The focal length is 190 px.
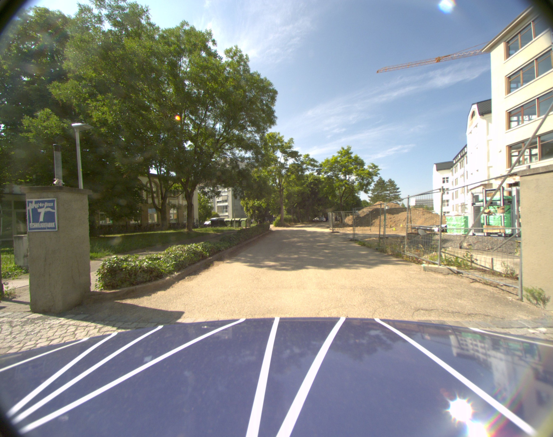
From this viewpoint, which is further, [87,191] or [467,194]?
[87,191]

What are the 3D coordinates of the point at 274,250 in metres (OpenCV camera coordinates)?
(-0.16, 1.42, 9.24)

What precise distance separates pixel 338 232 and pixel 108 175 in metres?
18.2

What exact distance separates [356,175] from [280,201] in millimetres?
11389

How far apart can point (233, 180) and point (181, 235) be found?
25.4ft

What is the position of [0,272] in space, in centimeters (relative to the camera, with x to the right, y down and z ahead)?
(-711, 133, 498)

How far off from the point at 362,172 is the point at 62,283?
2806 centimetres

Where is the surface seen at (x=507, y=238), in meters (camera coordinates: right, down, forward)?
(3.62, 0.29, 3.06)

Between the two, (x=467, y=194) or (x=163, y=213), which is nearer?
(x=467, y=194)

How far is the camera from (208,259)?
636 cm

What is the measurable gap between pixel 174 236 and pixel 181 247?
5636mm

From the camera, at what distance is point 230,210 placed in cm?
5927

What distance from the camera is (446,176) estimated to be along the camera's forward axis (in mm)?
67786

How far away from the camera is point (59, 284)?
300 cm

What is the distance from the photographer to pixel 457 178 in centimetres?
6104

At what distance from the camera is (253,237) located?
1310 cm

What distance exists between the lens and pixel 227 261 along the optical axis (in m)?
6.92

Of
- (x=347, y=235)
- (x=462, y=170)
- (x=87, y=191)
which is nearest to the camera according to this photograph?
(x=87, y=191)

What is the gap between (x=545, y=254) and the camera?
2554 mm

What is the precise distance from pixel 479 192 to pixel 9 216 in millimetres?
29764

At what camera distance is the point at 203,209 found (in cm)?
4588

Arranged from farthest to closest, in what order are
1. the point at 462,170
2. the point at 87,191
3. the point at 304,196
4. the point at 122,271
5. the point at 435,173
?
the point at 435,173
the point at 462,170
the point at 304,196
the point at 87,191
the point at 122,271

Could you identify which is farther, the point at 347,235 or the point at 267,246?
the point at 347,235
